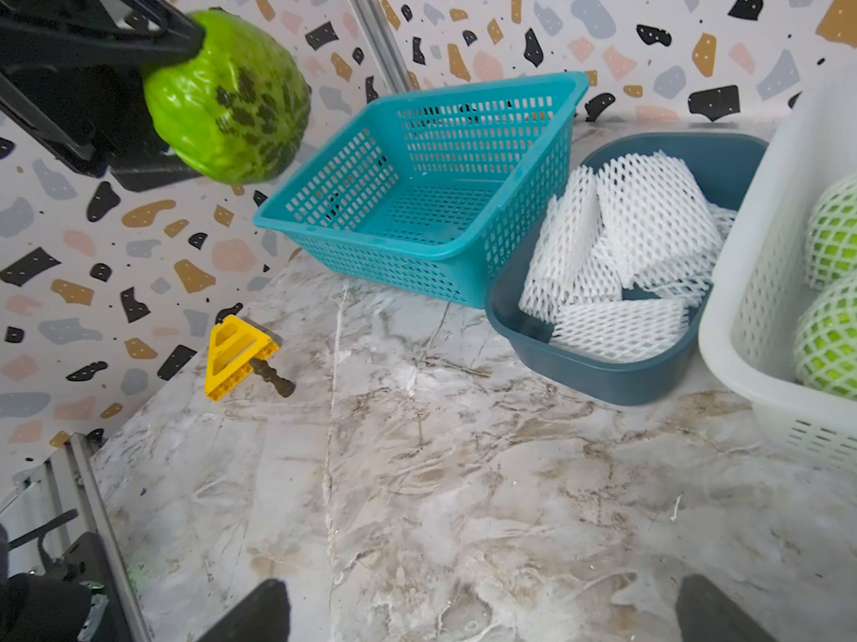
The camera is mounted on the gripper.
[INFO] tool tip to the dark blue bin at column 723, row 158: 392 mm
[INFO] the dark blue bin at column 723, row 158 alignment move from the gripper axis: right 201 mm; up 77 mm
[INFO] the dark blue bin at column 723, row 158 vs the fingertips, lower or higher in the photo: higher
